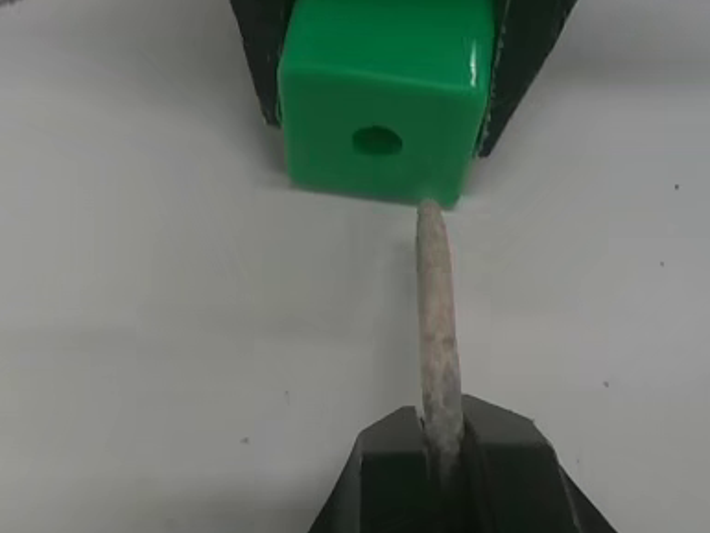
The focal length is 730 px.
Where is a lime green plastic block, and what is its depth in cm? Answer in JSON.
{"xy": [391, 37], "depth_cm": 9.6}
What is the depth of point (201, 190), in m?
0.117
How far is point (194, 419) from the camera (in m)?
0.104
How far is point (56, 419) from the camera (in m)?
0.104
